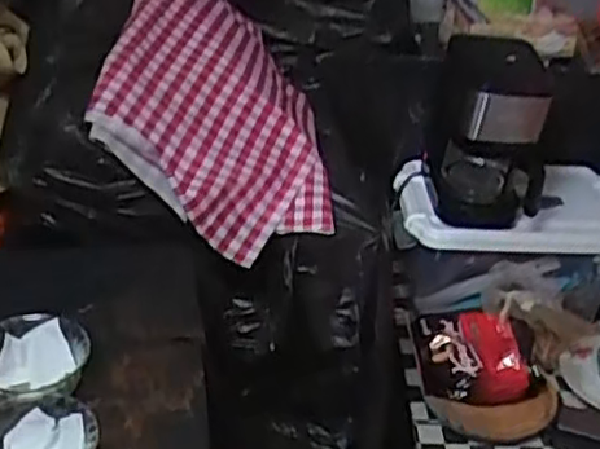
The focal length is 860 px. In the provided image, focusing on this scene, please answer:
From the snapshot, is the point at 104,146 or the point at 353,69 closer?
the point at 104,146

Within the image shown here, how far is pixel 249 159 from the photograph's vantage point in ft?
3.628

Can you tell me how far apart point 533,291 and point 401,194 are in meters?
0.284

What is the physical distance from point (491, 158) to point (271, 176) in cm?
39.5

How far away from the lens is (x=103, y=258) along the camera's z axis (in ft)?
3.357

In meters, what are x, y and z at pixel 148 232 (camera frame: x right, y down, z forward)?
(-0.182, 0.009, 1.031)

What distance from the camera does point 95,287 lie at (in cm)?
104.1

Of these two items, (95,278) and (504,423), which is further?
(504,423)

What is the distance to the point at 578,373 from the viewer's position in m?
1.393

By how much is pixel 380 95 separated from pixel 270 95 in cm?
30.9

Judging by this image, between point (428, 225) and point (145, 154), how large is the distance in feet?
1.807

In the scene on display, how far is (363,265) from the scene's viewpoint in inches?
43.81

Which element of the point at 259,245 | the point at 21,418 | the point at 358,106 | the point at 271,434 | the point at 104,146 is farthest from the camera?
the point at 358,106

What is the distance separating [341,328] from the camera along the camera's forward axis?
1.129 meters

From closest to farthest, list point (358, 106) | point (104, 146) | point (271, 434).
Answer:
1. point (104, 146)
2. point (271, 434)
3. point (358, 106)

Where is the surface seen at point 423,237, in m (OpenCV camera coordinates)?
(0.196, 0.021, 1.373)

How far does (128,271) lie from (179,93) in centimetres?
23.4

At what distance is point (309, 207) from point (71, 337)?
0.387 m

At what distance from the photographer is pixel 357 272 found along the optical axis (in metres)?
1.118

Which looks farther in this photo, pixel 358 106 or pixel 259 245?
pixel 358 106

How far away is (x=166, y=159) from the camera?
1.025m

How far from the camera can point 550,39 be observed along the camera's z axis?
1582 mm

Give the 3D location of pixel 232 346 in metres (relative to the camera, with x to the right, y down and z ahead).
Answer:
(-0.089, 0.160, 1.123)
